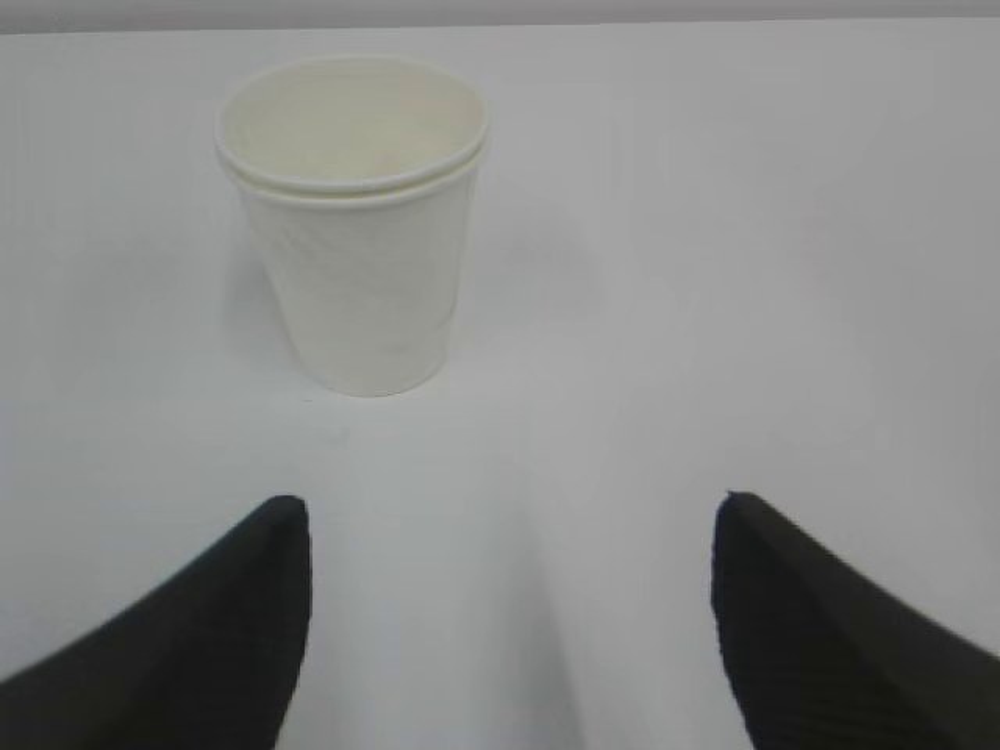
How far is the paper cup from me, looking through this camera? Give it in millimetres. 237 mm
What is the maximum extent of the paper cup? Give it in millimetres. 96 mm
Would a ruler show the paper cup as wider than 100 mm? no
